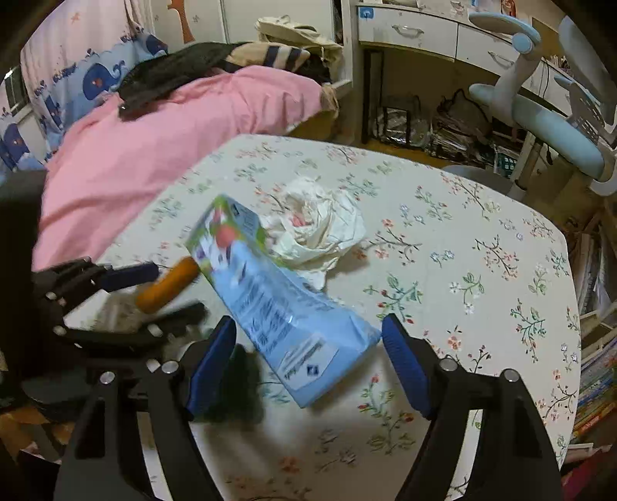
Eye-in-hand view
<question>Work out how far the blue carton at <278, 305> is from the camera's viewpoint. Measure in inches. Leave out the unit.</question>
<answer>4.3</answer>
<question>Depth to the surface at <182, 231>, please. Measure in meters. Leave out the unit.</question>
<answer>0.211</answer>
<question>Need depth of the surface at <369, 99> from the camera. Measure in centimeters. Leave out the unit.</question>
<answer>96.2</answer>
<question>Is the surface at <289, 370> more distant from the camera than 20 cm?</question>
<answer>no</answer>
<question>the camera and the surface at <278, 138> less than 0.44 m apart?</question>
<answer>yes</answer>
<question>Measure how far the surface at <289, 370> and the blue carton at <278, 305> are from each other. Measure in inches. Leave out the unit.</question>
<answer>1.2</answer>
